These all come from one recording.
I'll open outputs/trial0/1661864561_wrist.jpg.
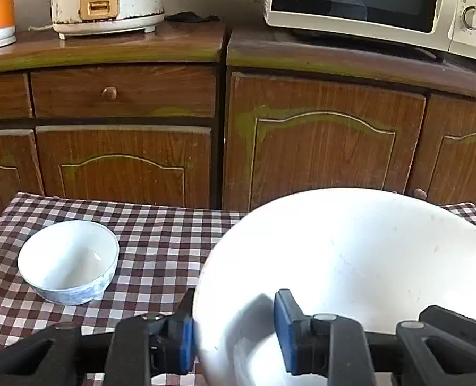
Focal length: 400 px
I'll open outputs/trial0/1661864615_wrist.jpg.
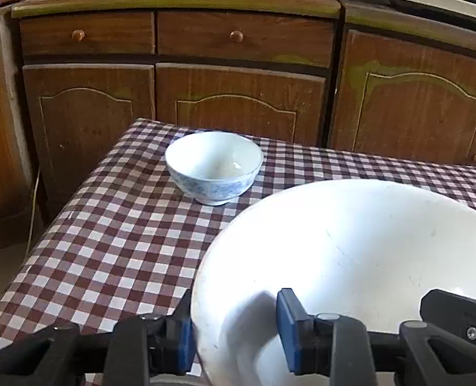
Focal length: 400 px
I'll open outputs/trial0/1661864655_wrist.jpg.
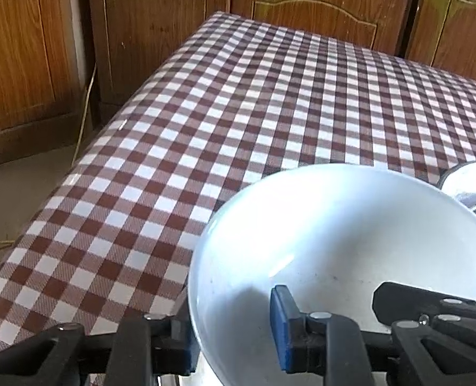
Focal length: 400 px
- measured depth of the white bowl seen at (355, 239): 6.9 in
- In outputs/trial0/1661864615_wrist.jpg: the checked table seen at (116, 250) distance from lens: 17.5 in
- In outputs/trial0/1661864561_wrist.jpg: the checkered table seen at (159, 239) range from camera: 22.7 in
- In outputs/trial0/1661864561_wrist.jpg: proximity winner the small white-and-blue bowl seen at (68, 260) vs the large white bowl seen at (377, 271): the large white bowl
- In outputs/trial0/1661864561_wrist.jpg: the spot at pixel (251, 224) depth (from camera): 6.1 in
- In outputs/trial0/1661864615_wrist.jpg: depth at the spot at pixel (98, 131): 36.0 in
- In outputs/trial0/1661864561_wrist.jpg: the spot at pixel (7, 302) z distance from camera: 17.2 in
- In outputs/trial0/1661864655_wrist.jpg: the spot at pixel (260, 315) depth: 6.1 in
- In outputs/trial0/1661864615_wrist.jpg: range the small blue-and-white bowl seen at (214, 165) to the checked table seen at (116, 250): 7.8 in
